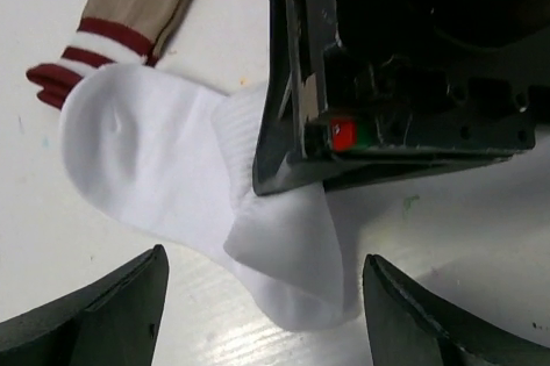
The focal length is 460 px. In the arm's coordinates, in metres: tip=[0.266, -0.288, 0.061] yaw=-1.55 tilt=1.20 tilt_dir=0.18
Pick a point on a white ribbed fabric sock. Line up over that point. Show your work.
White ribbed fabric sock: at (157, 146)
Where the gripper would land: (282, 269)
Gap right in the picture ≈ -0.089 m
Gap up in the picture ≈ 0.077 m
Picture right, in the arm's axes = (cos(yaw), sin(yaw)) = (cos(-1.55), sin(-1.55)) = (0.021, -1.000)
Picture up, in the arm's axes = (-sin(yaw), cos(yaw)) = (1.000, 0.021)
Move = gap right · picture right + gap up · picture up = -0.089 · (0.021, -1.000) + 0.077 · (1.000, 0.021) = (0.075, 0.091) m
Target = tip + move = (0.266, -0.288) + (0.075, 0.091) = (0.341, -0.197) m
Distance to move = √(0.075² + 0.091²) = 0.118 m
Lined up before the move (within 0.02 m)? 0.118 ≥ 0.02, so no
